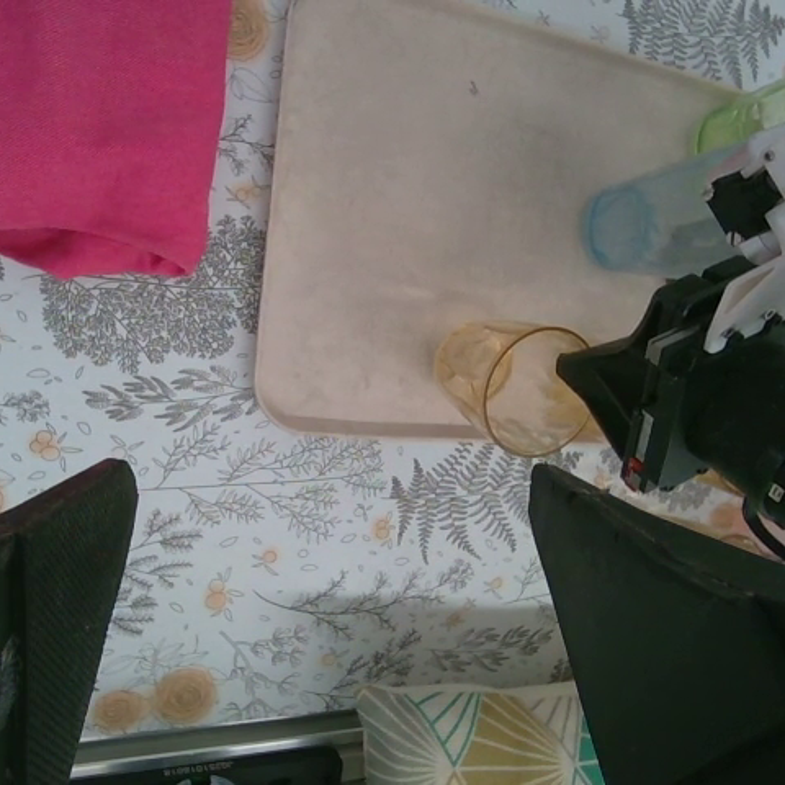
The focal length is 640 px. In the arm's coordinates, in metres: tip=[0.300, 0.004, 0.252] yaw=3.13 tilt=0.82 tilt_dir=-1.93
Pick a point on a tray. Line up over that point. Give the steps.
Tray: at (429, 197)
Where the gripper would land: (195, 381)
Error right in the picture ~ 0.149 m
Error up in the picture ~ 0.114 m
Picture right, in the arm's axes = (cos(yaw), sin(yaw)) = (cos(3.13), sin(3.13)) = (-1.000, 0.012)
Picture up, in the arm's axes = (-sin(yaw), cos(yaw)) = (-0.012, -1.000)
Move = error right * picture right + error up * picture up = 0.149 * (-1.000, 0.012) + 0.114 * (-0.012, -1.000) = (-0.150, -0.112) m
Goal = tip + move = (0.300, 0.004) + (-0.150, -0.112) = (0.150, -0.108) m
Length of the move = sqrt((-0.150)**2 + (-0.112)**2) = 0.187 m
Lined up to begin with (within 0.02 m)? 0.187 >= 0.02, so no
